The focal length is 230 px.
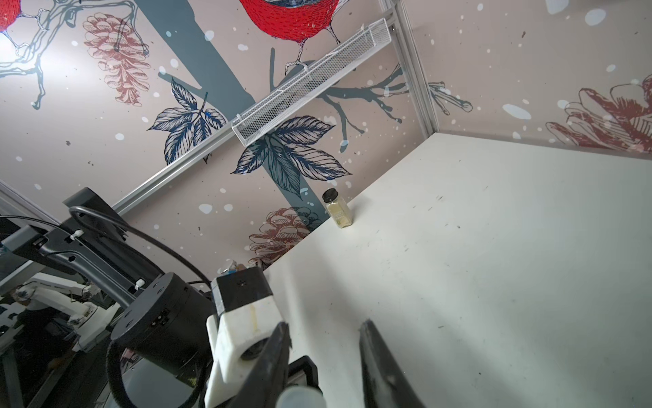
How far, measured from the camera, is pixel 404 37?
0.667m

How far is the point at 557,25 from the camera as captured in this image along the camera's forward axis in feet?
1.329

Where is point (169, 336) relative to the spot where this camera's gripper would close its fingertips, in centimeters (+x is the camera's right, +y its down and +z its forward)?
(-12.1, 5.0, 8.5)

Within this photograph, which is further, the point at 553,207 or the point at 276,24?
the point at 276,24

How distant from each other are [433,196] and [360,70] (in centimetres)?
40.7

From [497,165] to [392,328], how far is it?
41.5 cm

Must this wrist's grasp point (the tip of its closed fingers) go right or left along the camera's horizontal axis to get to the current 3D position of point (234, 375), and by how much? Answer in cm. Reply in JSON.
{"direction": "left", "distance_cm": 4.5}

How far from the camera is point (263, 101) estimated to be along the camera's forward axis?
1.866 ft

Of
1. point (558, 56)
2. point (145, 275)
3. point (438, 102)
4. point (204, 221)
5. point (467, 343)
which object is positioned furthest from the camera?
point (438, 102)

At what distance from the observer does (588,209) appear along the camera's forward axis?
0.359 metres

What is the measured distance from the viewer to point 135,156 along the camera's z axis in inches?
22.55

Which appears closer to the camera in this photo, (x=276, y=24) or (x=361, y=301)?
(x=361, y=301)

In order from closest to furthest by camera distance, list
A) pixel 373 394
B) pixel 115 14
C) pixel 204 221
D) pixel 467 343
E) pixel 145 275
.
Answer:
pixel 373 394 < pixel 145 275 < pixel 467 343 < pixel 115 14 < pixel 204 221

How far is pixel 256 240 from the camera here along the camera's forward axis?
29.30 inches

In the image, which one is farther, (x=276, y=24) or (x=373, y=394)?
(x=276, y=24)

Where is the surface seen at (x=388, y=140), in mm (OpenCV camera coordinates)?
(217, -193, 789)

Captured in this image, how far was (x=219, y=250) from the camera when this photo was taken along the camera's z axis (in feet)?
2.348

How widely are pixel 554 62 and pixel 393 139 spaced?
0.415m

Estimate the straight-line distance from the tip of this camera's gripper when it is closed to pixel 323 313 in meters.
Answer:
0.423

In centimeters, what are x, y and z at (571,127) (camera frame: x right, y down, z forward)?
(50.3, -14.0, 46.7)

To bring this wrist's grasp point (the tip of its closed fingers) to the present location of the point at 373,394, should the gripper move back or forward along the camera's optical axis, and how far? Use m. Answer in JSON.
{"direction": "back", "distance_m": 0.021}

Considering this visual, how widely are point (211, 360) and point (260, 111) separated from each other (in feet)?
1.669

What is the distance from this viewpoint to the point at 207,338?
0.197 metres

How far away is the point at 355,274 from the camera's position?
51.1cm

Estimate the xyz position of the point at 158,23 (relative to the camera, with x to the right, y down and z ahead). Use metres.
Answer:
(-0.372, -0.370, 0.511)

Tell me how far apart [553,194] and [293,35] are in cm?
66.0

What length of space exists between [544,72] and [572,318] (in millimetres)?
436
